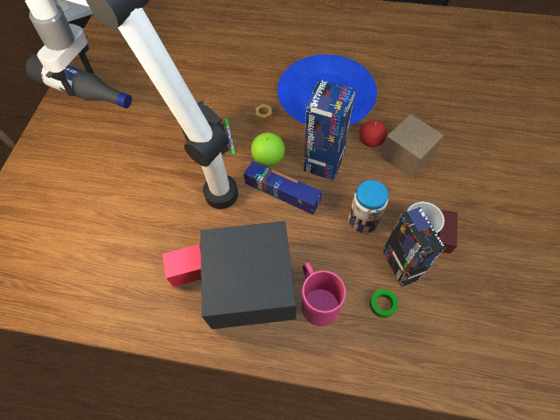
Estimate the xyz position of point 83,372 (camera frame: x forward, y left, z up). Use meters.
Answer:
(1.627, 0.773, -0.639)

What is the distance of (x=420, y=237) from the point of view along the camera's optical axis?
67.9cm

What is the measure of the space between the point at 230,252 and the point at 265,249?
6.4cm

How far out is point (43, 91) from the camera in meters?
2.344

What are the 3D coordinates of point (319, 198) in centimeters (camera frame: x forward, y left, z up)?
(88.0, -8.5, 2.5)

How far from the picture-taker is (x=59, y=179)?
95.3 centimetres

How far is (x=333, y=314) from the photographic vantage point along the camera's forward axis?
0.717 m

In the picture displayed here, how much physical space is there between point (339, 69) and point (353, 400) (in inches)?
46.75

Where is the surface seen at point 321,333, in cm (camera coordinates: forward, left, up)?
(77.4, -7.8, -23.2)

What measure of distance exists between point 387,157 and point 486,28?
55.1cm

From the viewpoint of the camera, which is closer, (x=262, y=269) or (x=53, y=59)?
(x=262, y=269)

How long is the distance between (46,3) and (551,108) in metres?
1.115

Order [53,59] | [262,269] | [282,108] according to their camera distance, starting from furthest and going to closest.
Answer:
[282,108]
[53,59]
[262,269]

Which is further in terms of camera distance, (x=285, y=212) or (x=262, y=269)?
(x=285, y=212)

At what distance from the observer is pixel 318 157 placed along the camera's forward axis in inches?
34.49

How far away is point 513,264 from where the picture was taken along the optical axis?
0.828 meters

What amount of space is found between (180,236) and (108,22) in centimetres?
44.4

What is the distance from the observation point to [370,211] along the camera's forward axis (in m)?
0.781

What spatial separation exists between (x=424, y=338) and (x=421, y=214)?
241 mm

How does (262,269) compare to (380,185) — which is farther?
(380,185)

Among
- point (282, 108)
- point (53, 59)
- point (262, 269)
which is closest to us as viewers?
point (262, 269)

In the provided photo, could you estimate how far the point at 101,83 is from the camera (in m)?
0.887

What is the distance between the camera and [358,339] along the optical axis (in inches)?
30.24
